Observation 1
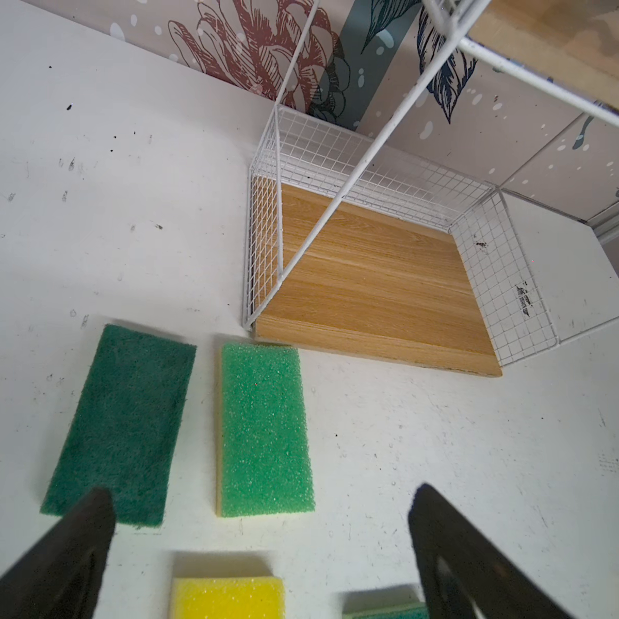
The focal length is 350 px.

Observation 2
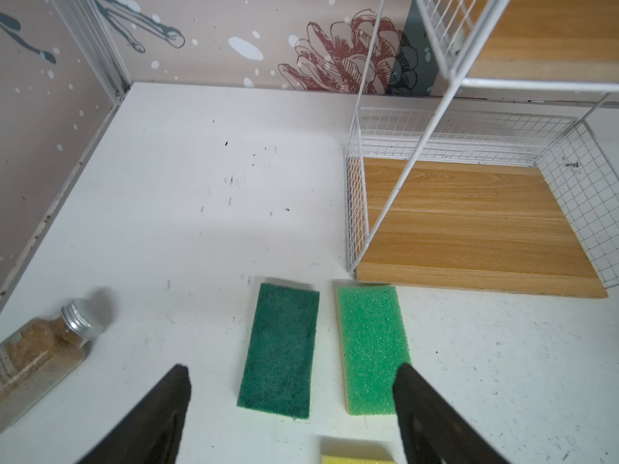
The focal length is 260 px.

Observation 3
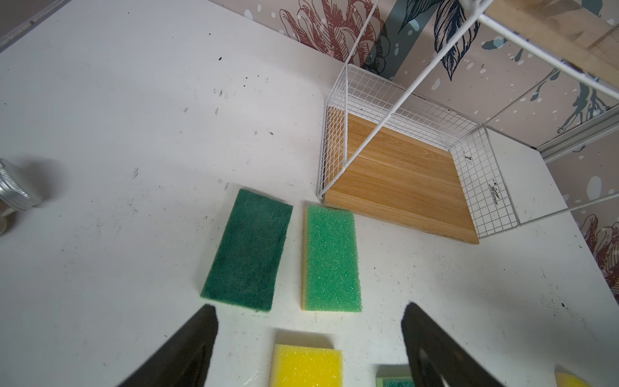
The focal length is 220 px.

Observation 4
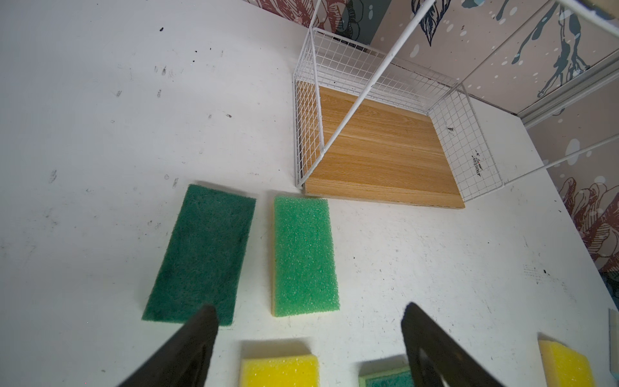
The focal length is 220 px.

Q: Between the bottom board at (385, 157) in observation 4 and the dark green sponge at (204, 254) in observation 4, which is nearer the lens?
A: The dark green sponge
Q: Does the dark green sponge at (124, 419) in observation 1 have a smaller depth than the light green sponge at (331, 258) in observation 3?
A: Yes
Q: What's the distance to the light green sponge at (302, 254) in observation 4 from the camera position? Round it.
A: 23 cm
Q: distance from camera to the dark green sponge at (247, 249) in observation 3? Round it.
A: 23 cm
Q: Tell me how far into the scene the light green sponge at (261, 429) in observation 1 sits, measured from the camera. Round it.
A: 26 cm
